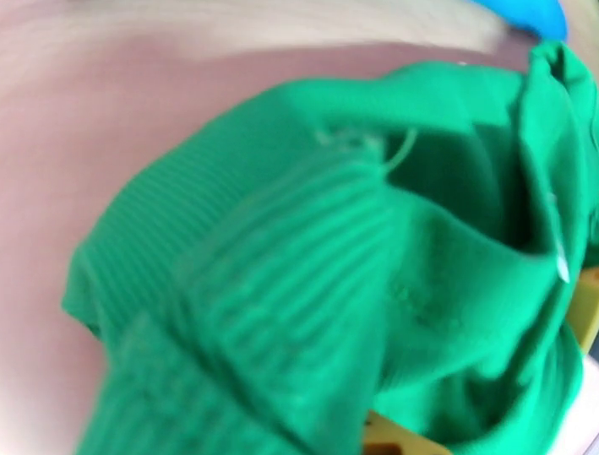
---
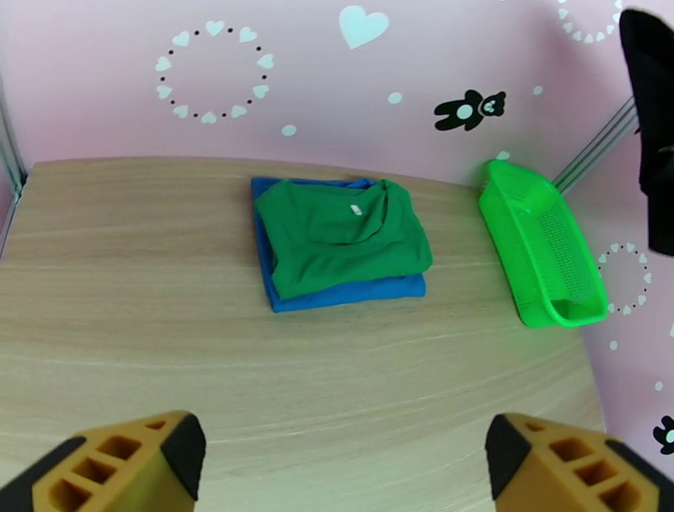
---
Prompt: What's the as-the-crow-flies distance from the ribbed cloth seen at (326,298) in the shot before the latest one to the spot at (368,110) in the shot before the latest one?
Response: About 50 mm, straight-line.

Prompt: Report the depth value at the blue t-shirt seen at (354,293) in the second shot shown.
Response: Depth: 473 mm.

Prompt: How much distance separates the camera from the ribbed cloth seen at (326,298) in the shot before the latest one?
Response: Close to 55 mm.

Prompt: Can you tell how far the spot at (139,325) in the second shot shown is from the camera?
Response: Estimated at 368 mm.

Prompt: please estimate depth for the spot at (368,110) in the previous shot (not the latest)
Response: Roughly 83 mm from the viewpoint.

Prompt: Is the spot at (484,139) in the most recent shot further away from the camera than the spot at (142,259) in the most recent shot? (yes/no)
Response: Yes.

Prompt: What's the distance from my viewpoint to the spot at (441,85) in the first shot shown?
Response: Roughly 93 mm from the viewpoint.

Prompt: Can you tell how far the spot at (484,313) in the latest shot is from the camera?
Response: Somewhere near 570 mm.

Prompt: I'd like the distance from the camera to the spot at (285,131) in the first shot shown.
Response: 72 mm, roughly.

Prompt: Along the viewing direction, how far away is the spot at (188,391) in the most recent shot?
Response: It's 355 mm away.

